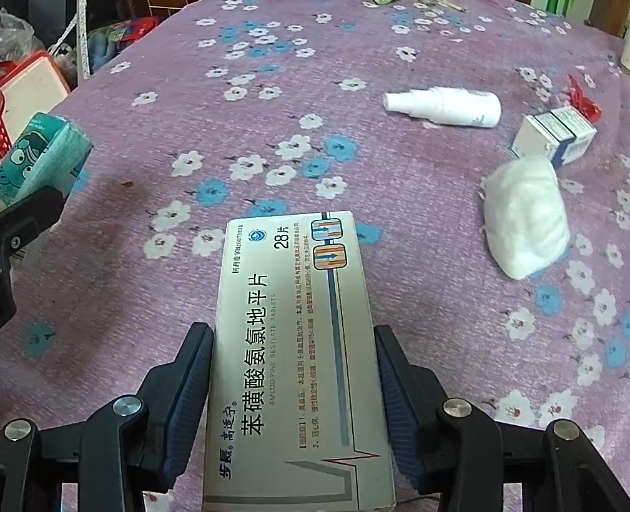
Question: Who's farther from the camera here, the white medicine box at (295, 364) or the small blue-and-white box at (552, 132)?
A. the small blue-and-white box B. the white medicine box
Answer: A

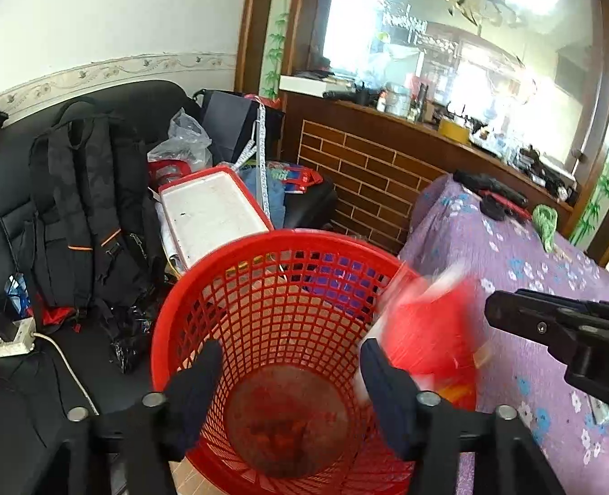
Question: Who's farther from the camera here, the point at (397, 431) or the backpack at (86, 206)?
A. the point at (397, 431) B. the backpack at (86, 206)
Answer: B

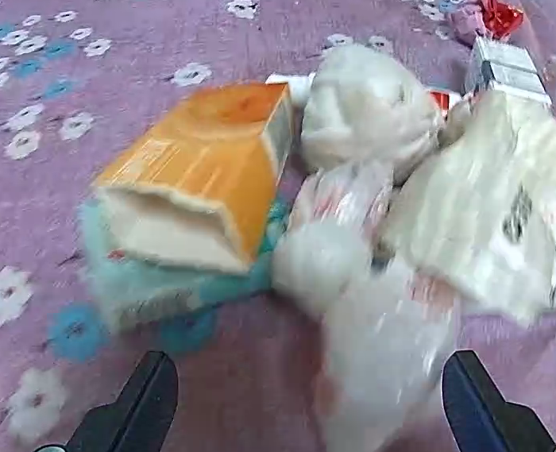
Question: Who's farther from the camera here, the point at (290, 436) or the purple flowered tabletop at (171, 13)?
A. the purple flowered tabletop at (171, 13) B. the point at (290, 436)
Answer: A

